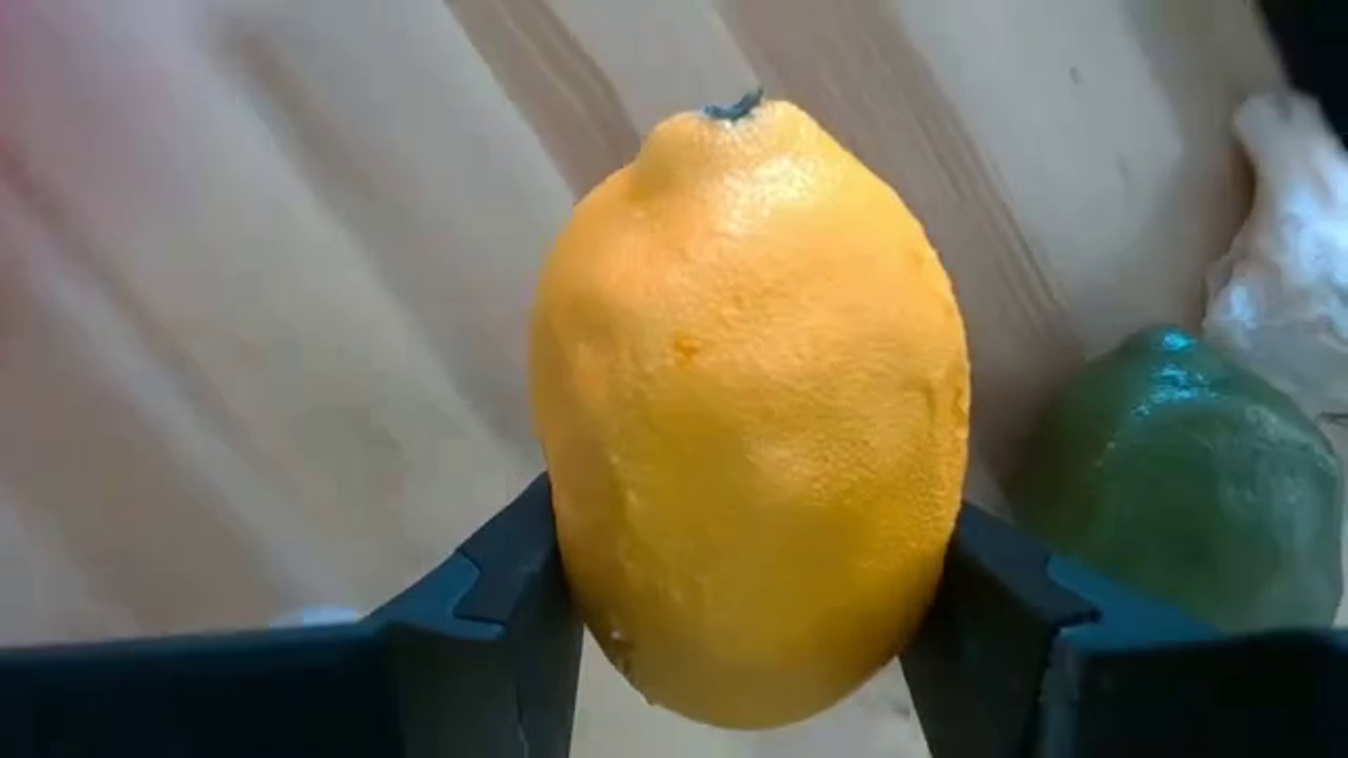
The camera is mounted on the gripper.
depth to the white garlic bulb at (1287, 211) - 142 mm.
the green fruit at (1180, 474) or the lemon at (750, 411) nearer camera - The lemon.
the lemon at (750, 411) est. width - 49 mm.
the lemon at (750, 411) end-to-end length - 68 mm.
